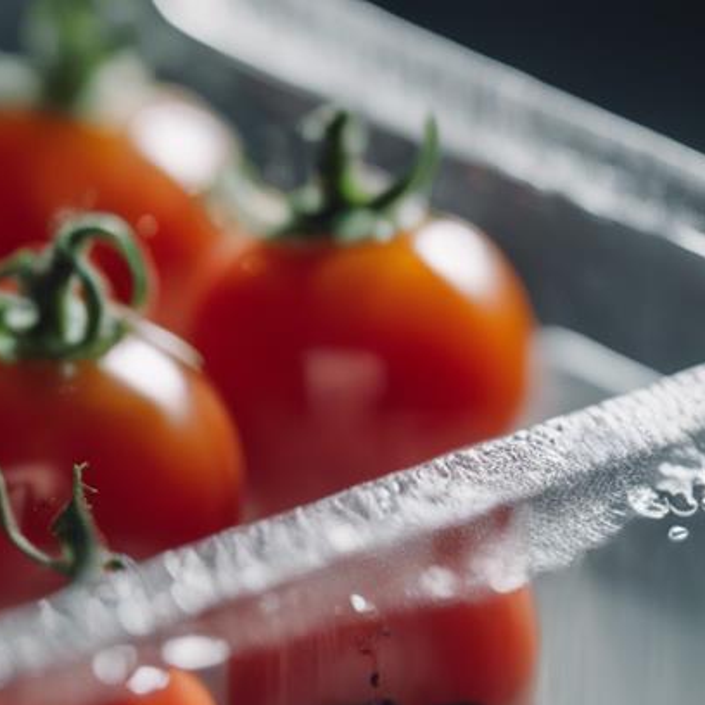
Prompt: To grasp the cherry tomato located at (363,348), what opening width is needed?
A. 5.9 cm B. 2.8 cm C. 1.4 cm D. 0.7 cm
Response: B. 2.8 cm

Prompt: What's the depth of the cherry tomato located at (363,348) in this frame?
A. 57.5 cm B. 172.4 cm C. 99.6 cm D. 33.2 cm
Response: D. 33.2 cm

